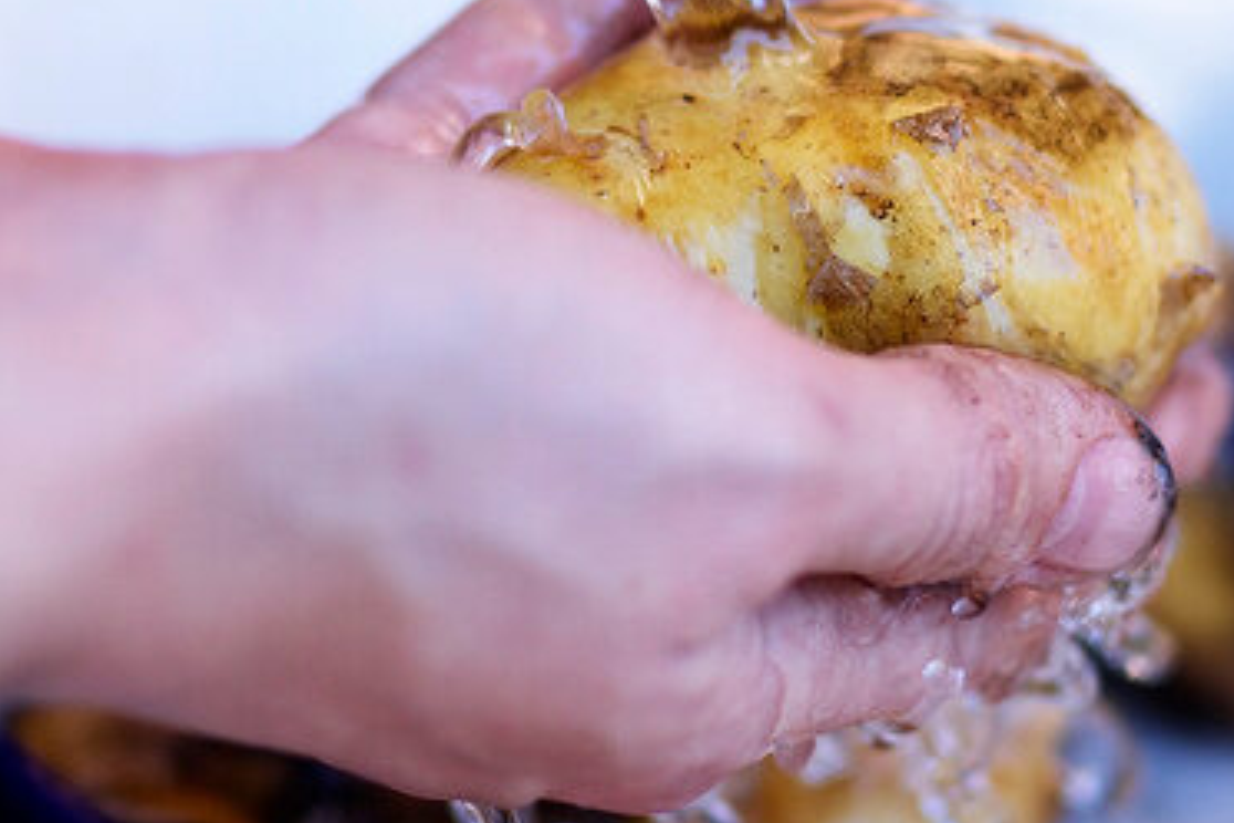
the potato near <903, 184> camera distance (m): 0.592
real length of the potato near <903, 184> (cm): 7.8
